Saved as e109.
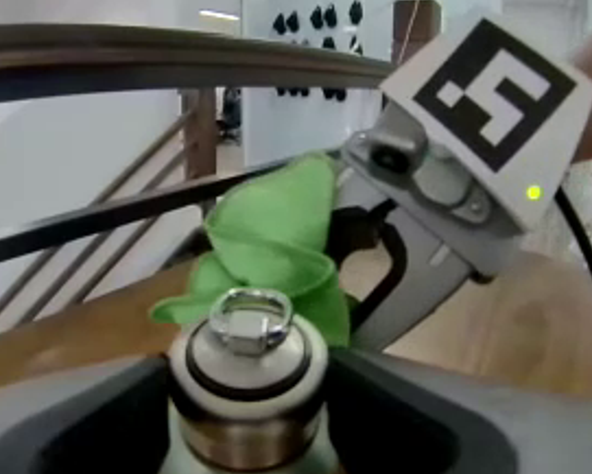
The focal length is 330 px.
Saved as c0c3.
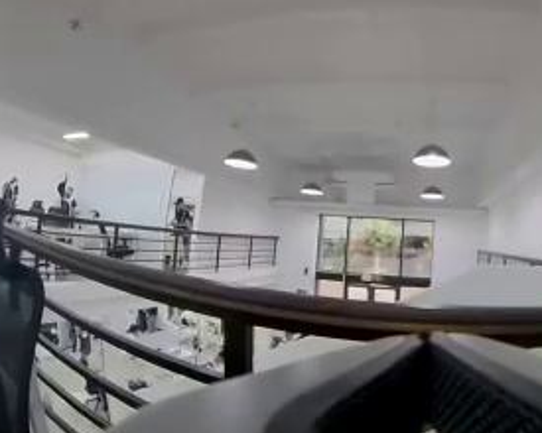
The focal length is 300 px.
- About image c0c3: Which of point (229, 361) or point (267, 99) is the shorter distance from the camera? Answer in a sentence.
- In the comparison between point (229, 361) and point (267, 99), the closer to the camera is point (229, 361).
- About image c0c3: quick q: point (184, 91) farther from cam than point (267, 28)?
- Yes.
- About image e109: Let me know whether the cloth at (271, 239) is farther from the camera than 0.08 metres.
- Yes.
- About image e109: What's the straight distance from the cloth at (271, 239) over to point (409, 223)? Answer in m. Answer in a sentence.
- Between the cloth at (271, 239) and point (409, 223), the distance is 0.07 metres.
